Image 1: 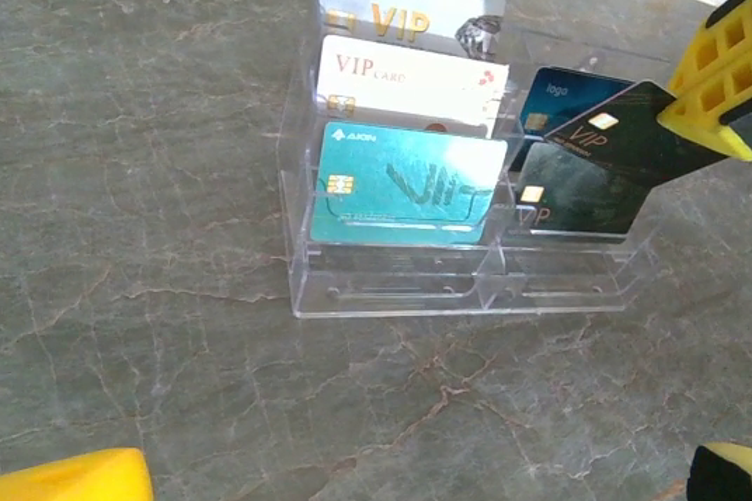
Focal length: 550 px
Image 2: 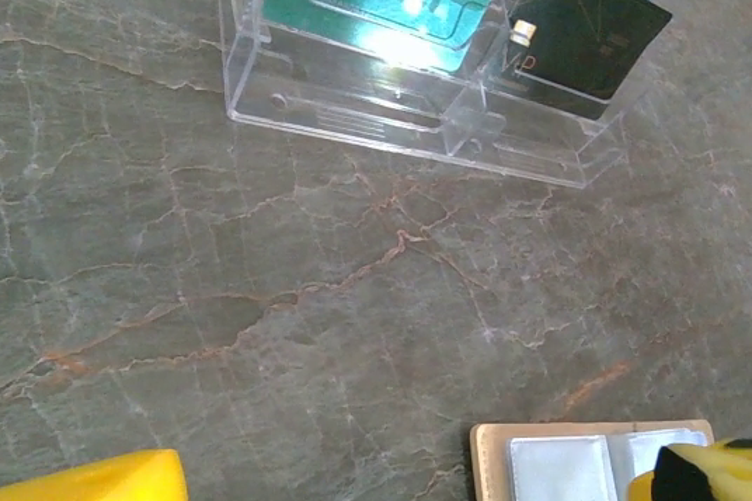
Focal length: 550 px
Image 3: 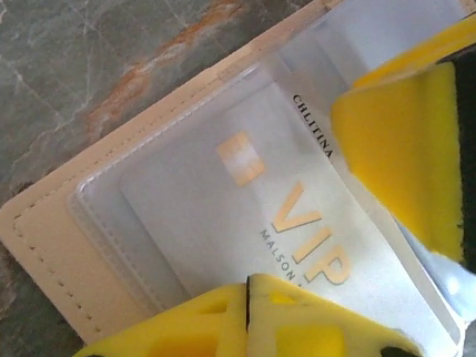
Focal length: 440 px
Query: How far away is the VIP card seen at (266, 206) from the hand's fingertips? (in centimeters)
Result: I'd put it at 2.2 centimetres.
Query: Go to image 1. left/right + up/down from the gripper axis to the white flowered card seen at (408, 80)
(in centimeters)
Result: Needs 0.4 centimetres left and 4.3 centimetres up to point at the white flowered card seen at (408, 80).
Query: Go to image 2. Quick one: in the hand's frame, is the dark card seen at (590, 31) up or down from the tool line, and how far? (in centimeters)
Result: Shift 6.1 centimetres up to line up.
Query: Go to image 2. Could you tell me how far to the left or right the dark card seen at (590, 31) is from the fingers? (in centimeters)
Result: Estimate: 7.8 centimetres right.
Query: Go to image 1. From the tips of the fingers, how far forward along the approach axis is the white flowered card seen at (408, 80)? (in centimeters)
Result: Approximately 17.8 centimetres.
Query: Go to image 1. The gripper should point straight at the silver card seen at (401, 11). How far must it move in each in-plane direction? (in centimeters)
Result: I'd say 0.7 centimetres left and 6.9 centimetres up.
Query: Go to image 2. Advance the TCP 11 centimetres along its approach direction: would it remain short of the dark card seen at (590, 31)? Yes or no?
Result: Yes
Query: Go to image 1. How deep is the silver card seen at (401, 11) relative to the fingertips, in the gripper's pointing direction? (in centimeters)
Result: About 19.0 centimetres, forward only.
